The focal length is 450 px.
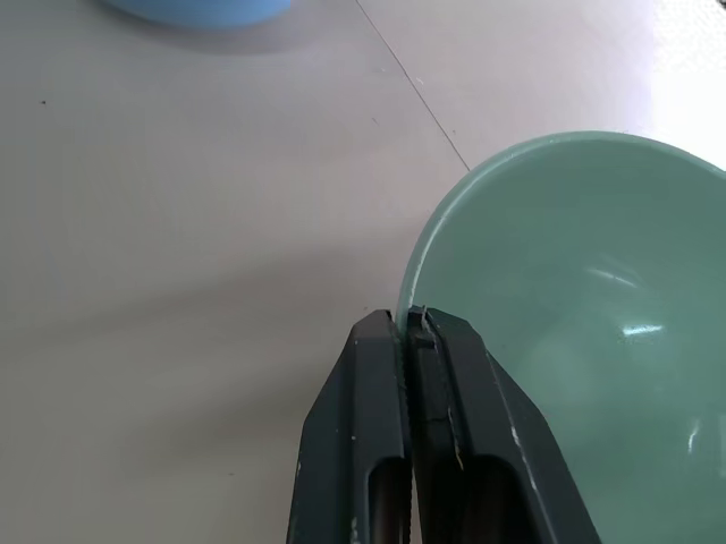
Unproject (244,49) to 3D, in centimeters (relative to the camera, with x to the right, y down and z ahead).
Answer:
(-4.9, -9.7, 19.4)

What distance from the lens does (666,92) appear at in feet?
0.982

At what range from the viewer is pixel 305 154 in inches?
7.08

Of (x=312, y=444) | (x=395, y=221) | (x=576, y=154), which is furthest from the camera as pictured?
(x=395, y=221)

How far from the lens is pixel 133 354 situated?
5.04 inches

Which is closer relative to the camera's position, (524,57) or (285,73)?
(285,73)

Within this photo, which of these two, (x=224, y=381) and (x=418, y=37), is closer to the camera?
(x=224, y=381)

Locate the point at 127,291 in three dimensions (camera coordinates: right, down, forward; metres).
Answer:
(-0.070, 0.006, 0.135)

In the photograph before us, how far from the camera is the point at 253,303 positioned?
145mm

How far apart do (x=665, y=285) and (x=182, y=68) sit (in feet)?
0.629

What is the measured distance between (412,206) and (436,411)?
13.1cm

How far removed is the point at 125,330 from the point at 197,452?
42 millimetres

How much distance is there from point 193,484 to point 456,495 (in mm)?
80

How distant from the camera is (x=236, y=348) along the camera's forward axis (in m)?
0.136

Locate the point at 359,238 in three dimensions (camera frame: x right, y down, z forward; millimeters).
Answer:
(1, -12, 170)

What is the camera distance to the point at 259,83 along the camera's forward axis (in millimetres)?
188

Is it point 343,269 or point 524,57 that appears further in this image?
point 524,57

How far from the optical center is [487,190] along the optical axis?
10.2 centimetres

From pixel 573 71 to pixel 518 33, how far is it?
41 mm

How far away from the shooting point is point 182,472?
11.5 cm

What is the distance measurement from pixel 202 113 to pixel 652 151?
151 mm

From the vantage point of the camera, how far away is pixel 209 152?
165 millimetres

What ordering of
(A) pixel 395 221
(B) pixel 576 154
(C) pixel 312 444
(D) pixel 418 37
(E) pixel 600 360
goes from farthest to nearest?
(D) pixel 418 37
(A) pixel 395 221
(E) pixel 600 360
(B) pixel 576 154
(C) pixel 312 444
